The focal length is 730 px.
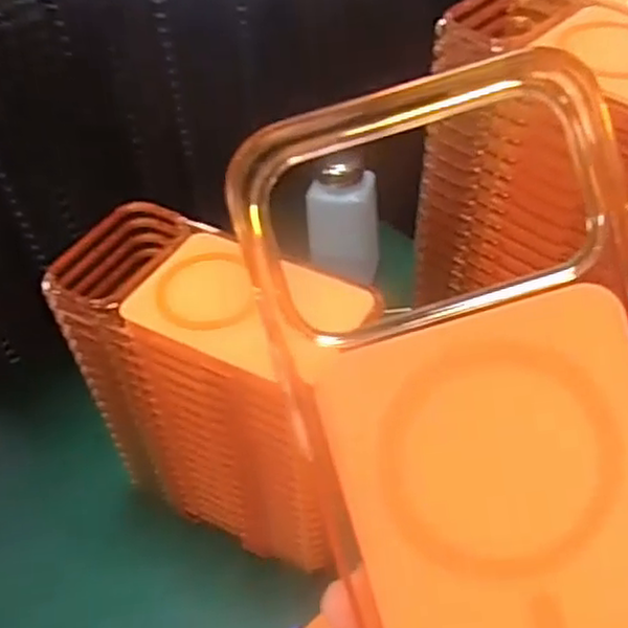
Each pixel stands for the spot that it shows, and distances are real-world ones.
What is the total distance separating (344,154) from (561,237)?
0.877 ft

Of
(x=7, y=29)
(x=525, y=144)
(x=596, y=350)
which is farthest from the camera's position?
(x=7, y=29)

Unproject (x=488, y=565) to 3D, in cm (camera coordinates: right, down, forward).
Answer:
(4.0, 5.7, 15.9)

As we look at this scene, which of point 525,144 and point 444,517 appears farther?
point 525,144

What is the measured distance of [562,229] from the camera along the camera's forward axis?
1.264 feet

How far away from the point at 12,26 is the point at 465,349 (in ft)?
1.541

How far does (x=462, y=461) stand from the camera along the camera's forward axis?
0.528 feet

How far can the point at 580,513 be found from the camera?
0.515 ft

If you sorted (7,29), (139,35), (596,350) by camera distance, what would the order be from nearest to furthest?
(596,350), (7,29), (139,35)

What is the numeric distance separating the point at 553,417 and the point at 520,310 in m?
0.025

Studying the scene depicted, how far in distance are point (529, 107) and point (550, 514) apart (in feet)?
0.853

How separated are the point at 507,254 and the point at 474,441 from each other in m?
0.282

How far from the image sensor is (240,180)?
15.5 cm

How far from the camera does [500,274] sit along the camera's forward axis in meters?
0.434

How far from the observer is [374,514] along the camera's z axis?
0.161 metres

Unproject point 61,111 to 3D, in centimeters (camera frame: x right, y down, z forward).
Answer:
(-18.4, -14.7, 56.1)

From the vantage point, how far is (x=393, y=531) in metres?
0.161

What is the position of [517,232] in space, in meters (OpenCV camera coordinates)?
(0.117, -0.045, 0.408)

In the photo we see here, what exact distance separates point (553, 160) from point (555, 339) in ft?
0.779

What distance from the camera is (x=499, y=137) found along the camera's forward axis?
387 millimetres

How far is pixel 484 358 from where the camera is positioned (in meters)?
0.160

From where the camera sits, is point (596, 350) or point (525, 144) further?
point (525, 144)

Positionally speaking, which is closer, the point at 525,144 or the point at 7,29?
the point at 525,144
